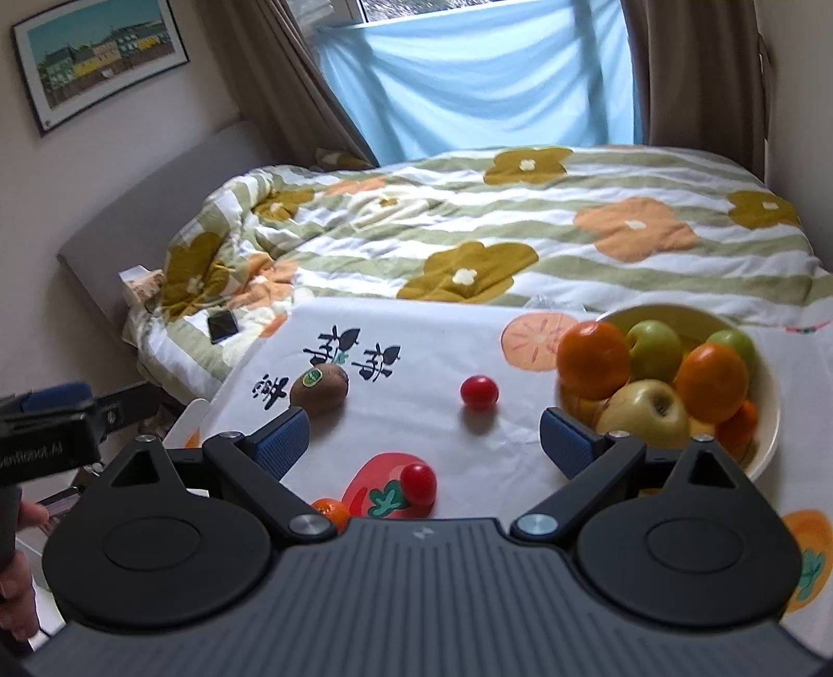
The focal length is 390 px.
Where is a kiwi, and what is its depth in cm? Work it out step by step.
Location: (319, 389)
Edge pixels: (310, 368), (327, 411)
Size in the image = sqrt((327 - 310)**2 + (411 - 368)**2) = 46 px
Actual size ~ 4.5 cm
Depth = focal length * actual size / size in the image = 390 * 4.5 / 46 = 38.2 cm
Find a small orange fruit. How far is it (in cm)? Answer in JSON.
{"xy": [591, 355], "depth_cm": 26.0}
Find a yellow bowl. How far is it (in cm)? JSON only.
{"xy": [695, 325], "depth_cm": 29.8}
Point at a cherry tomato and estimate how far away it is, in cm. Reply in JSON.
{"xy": [417, 480], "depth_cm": 27.5}
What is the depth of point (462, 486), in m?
0.284
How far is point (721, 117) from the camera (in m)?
0.933
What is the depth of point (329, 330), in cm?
48.0
